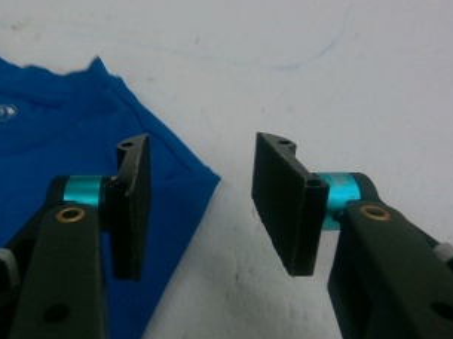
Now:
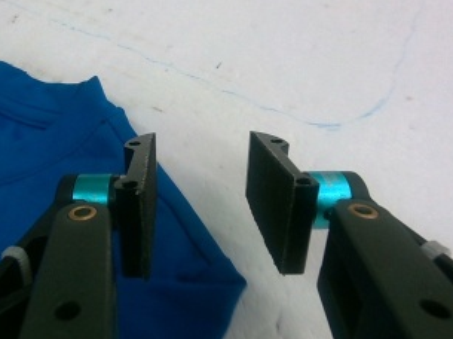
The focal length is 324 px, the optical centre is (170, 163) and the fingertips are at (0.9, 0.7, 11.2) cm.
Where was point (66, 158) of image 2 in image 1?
[81, 120]
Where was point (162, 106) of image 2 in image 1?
[154, 76]
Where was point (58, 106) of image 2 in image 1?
[74, 87]
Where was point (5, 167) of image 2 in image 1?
[37, 134]
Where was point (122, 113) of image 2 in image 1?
[121, 81]
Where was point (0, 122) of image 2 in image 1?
[32, 107]
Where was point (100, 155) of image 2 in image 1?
[107, 112]
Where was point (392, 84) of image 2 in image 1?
[343, 26]
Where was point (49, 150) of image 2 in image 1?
[69, 117]
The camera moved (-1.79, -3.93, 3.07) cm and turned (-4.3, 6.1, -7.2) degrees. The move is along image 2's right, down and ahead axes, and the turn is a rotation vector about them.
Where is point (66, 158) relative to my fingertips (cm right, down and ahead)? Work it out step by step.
Same point in image 1: (81, 120)
Lens distortion: small
Without the rotation = (81, 120) rotated by (4.3, -6.1, 7.2) degrees = (49, 79)
Disparity in y = 79 - 158 = -79 px
Pixels from centre = 79 - 163 = -84 px
Depth = (focal length × move down - pixels from centre × move ahead) / disparity = (324 × (-3.93) - (-84) × 3.07) / (-79) = (-1273.32 - (-257.88)) / (-79) = -1015.44 / (-79) = 12.9 cm
Right of the camera = (x - centre x) × depth / focal length = (66 - 170) × 12.9 / 324 = -4.1 cm
Down from the camera = (y - centre y) × depth / focal length = (158 - 163) × 12.9 / 324 = -0.2 cm
From the fingertips = (right, down, depth) - fingertips = (-4.1, -0.2, 12.9) - (0.9, 0.7, 11.2) = (-5.0, -0.9, 1.7) cm
Would the fingertips close on that exact spot? no
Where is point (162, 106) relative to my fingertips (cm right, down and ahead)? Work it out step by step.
Same point in image 1: (154, 76)
Lens distortion: small
Without the rotation = (154, 76) rotated by (4.3, -6.1, 7.2) degrees = (131, 45)
Disparity in y = 45 - 106 = -61 px
Pixels from centre = 45 - 163 = -118 px
Depth = (focal length × move down - pixels from centre × move ahead) / disparity = (324 × (-3.93) - (-118) × 3.07) / (-61) = (-1273.32 - (-362.26)) / (-61) = -911.06 / (-61) = 14.9 cm
Right of the camera = (x - centre x) × depth / focal length = (162 - 170) × 14.9 / 324 = -0.4 cm
Down from the camera = (y - centre y) × depth / focal length = (106 - 163) × 14.9 / 324 = -2.6 cm
From the fingertips = (right, down, depth) - fingertips = (-0.4, -2.6, 14.9) - (0.9, 0.7, 11.2) = (-1.3, -3.3, 3.7) cm
Would the fingertips close on that exact spot? no
